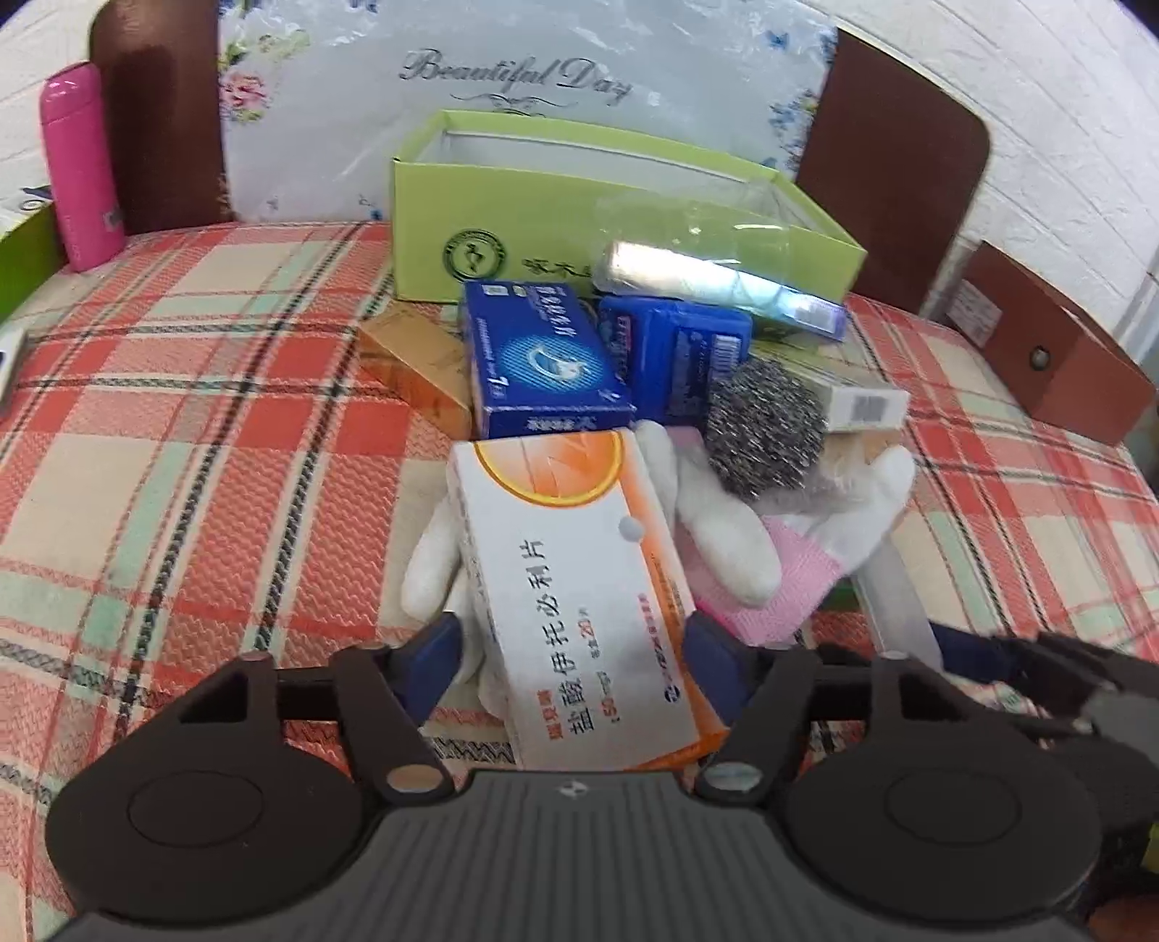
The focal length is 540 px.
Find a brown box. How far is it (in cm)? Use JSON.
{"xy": [408, 351], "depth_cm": 23.1}
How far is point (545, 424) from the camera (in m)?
0.192
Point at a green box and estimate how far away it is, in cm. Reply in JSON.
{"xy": [513, 198], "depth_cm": 24.8}
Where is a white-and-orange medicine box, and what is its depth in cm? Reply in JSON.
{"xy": [573, 564], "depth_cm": 15.5}
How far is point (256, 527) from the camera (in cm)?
18.7
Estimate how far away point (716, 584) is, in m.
0.181
